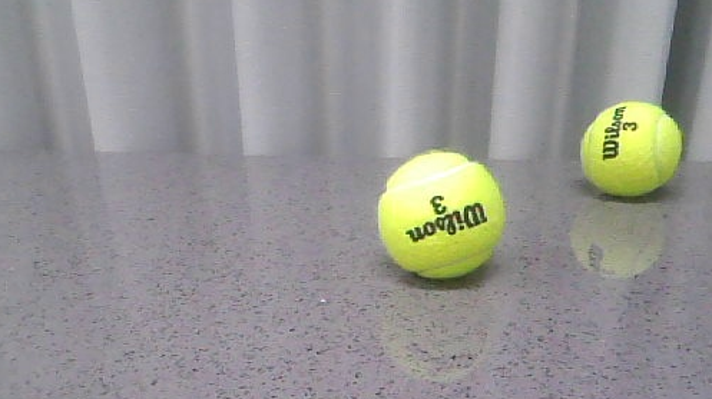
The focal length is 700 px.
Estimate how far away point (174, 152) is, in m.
0.671
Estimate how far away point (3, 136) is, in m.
0.677
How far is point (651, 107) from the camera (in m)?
0.498
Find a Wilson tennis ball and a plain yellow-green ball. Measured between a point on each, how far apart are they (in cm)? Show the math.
Wilson tennis ball: at (440, 202), depth ≈ 35.1 cm
Plain yellow-green ball: at (631, 145), depth ≈ 48.4 cm
Gap in the image plane ≈ 15.4 cm
Depth gap = 48.4 - 35.1 = 13.3 cm
Straight-line distance = √(gap in the image plane² + depth gap²) = √(15.4² + 13.3²) = 20.3 cm
